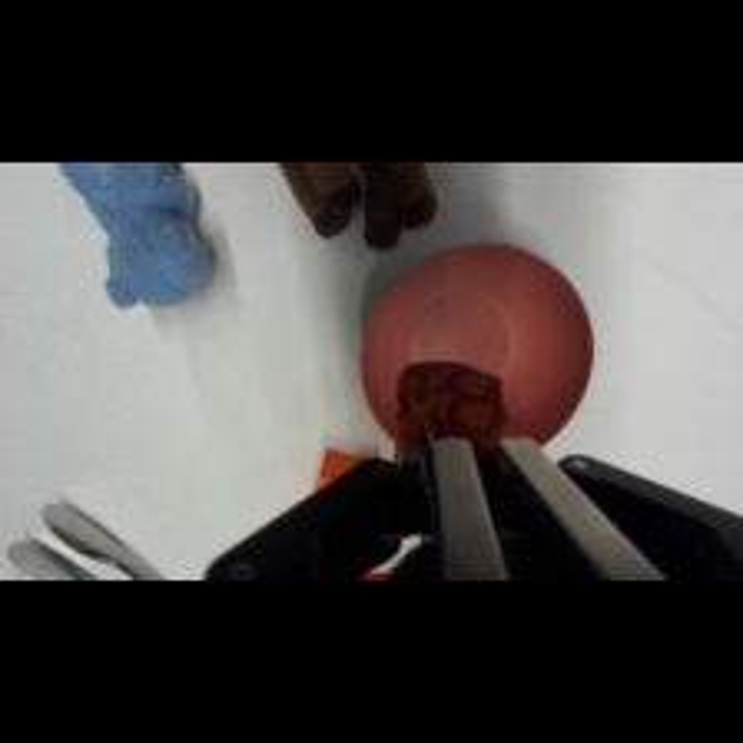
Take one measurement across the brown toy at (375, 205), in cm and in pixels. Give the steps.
Actual size ≈ 10.0 cm
Opposite edges: (303, 205), (436, 205)
Size in pixels = 436 − 303 = 133 px
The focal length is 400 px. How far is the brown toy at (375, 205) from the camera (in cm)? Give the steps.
Depth = focal length × actual size ÷ size in pixels = 400 × 10.0 ÷ 133 = 30.1 cm
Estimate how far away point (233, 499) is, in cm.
40.0
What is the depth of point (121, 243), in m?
0.281
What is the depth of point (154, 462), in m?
0.389
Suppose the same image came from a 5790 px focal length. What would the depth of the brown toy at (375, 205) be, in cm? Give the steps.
Depth = focal length × actual size ÷ size in pixels = 5790 × 10.0 ÷ 133 = 435.3 cm
